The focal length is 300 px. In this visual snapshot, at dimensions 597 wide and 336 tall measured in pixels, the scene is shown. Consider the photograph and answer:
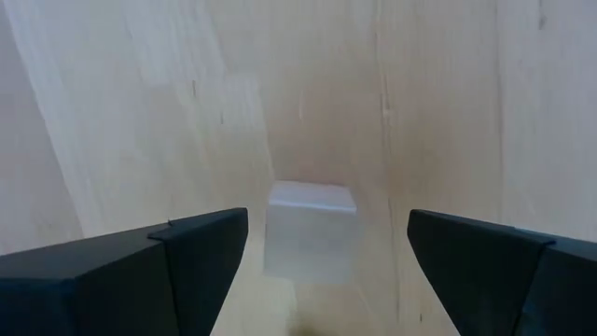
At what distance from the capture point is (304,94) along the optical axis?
0.120 meters

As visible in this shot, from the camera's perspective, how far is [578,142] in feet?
0.394

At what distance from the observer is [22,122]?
12.8cm

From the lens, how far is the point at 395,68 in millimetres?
117

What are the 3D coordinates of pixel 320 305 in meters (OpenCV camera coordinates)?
(0.009, 0.064, 0.143)

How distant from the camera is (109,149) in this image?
0.424ft

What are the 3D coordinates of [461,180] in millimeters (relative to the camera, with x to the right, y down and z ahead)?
(67, 4, 126)

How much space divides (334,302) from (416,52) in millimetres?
114

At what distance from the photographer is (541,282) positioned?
0.061 m

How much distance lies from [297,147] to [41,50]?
0.110m

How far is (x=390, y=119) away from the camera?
4.77 inches

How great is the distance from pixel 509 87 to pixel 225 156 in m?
0.117

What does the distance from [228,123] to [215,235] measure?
5.7 cm

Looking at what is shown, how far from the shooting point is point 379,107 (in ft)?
0.394

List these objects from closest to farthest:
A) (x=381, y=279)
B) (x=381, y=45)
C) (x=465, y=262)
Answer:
(x=465, y=262) → (x=381, y=45) → (x=381, y=279)

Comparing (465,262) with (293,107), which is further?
(293,107)

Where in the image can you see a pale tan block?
(311, 229)
